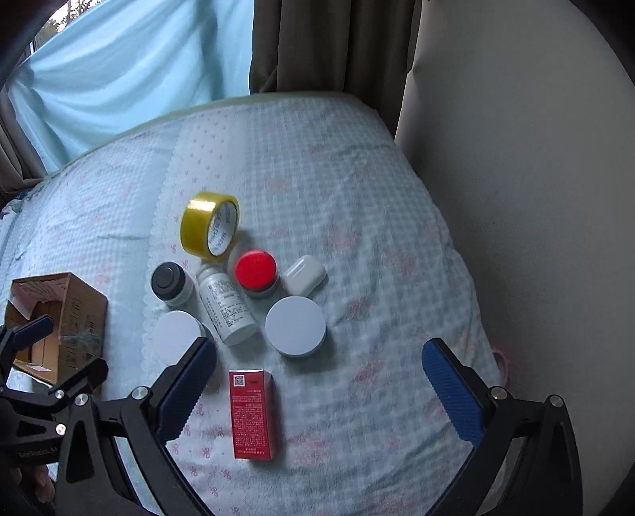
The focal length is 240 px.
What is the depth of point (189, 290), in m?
0.30
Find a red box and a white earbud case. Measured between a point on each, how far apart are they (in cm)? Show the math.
Red box: at (253, 413), depth ≈ 21.7 cm
White earbud case: at (304, 275), depth ≈ 31.2 cm
Gap across the image ≈ 15.1 cm
Depth gap = 31.2 - 21.7 = 9.5 cm
Total distance = √(gap across the image² + depth gap²) = √(15.1² + 9.5²) = 17.8 cm
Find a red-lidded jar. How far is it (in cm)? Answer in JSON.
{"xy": [256, 271], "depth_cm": 29.2}
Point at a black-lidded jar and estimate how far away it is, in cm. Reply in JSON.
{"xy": [171, 284], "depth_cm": 27.3}
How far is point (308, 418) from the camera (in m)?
0.24
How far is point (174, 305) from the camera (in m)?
0.29
